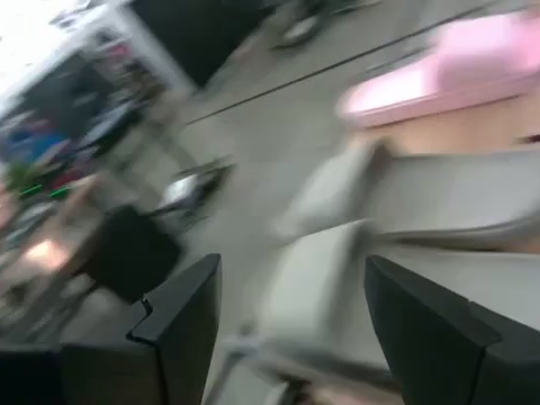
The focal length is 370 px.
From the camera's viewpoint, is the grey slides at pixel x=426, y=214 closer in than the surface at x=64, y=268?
Yes
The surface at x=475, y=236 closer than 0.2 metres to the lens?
No
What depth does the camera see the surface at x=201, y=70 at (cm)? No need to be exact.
505 centimetres
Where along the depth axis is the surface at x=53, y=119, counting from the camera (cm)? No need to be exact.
261 centimetres
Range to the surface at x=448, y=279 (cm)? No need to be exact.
24 centimetres
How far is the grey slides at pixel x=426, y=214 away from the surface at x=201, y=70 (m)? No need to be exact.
5.23 metres
